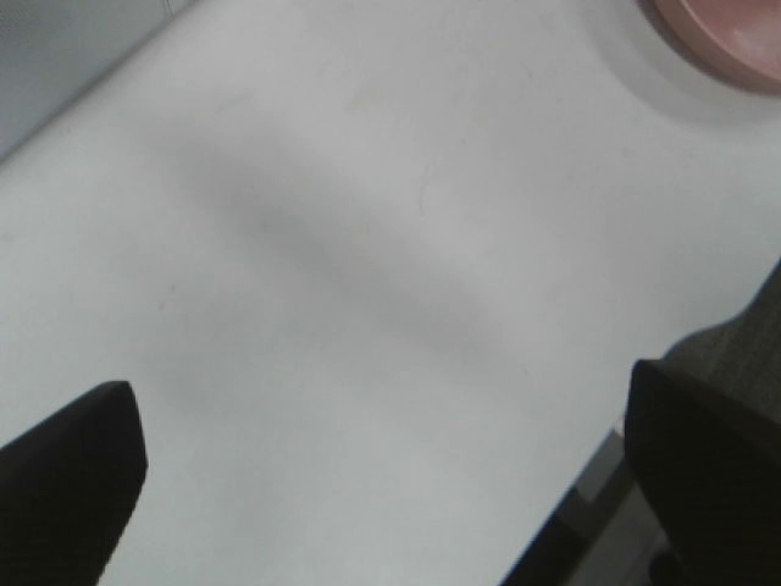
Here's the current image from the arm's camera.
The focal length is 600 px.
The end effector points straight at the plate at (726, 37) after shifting 0.216 metres right and 0.071 metres up.
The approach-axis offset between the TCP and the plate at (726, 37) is 0.302 metres.
